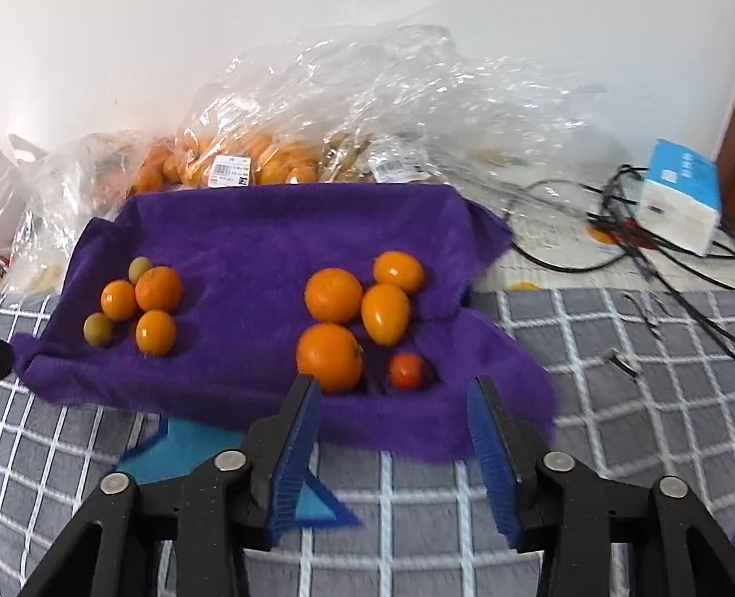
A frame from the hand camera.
the spot at pixel 446,268 depth (from camera) (millimeters): 282
the blue-white box seen at 680,196/the small red tomato seen at 407,370 farther from lens: blue-white box
the purple towel seen at 270,231 to the small red tomato seen at 407,370 straight line (millimeters): 193
depth to the purple towel seen at 270,231 (millimeters): 351
